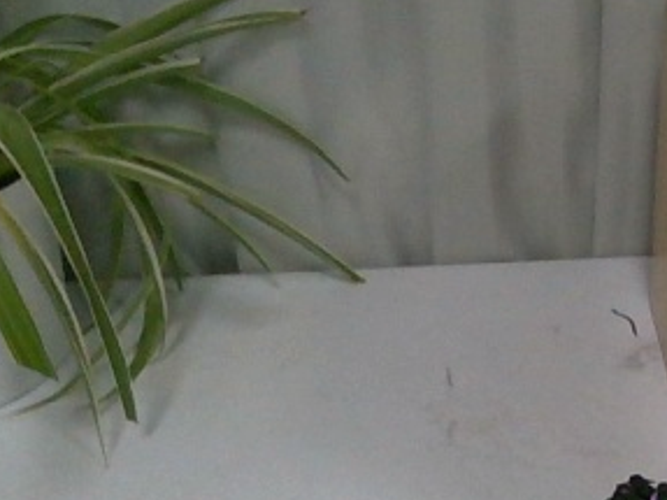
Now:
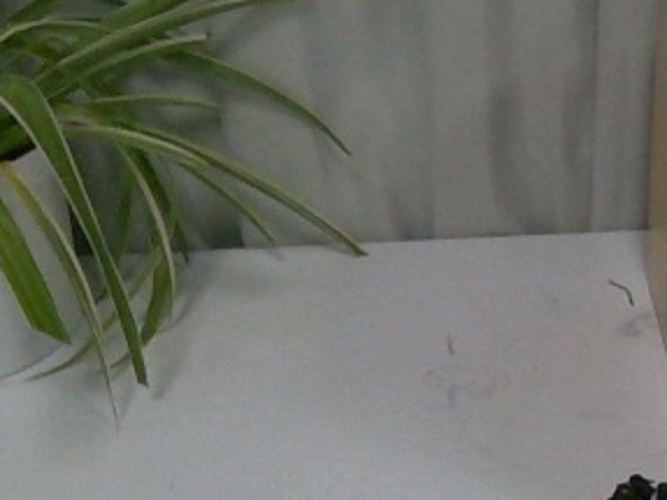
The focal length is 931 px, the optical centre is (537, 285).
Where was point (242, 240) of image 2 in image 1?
[237, 266]
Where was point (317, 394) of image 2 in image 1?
[311, 429]
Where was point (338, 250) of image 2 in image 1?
[334, 276]
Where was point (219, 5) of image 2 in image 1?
[214, 29]
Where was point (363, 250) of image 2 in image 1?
[361, 276]
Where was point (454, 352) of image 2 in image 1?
[453, 385]
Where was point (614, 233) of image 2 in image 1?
[617, 260]
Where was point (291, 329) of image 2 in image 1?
[286, 360]
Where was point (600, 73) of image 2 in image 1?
[603, 98]
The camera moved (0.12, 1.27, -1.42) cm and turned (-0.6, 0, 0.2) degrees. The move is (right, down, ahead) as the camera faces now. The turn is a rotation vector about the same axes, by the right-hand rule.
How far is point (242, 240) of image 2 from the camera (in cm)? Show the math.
Same point in image 1: (237, 266)
Lens distortion: small
Corrected for the turn = (237, 266) rotated by (0.6, 0, -0.2) degrees = (237, 257)
Shift in y = 257 - 240 = 17 px
Pixels from centre = 257 - 285 = -28 px
Depth = (focal length × move down - pixels from centre × move ahead) / shift = (931 × 1.27 - (-28) × (-1.42)) / 17 = (1182.37 - 39.76) / 17 = 1142.61 / 17 = 67.2 cm
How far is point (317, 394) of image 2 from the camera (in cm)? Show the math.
Same point in image 1: (311, 429)
Lens distortion: small
Corrected for the turn = (311, 429) rotated by (0.6, 0, -0.2) degrees = (312, 420)
Shift in y = 420 - 394 = 26 px
Pixels from centre = 420 - 285 = 135 px
Depth = (focal length × move down - pixels from centre × move ahead) / shift = (931 × 1.27 - 135 × (-1.42)) / 26 = (1182.37 - (-191.7)) / 26 = 1374.07 / 26 = 52.8 cm
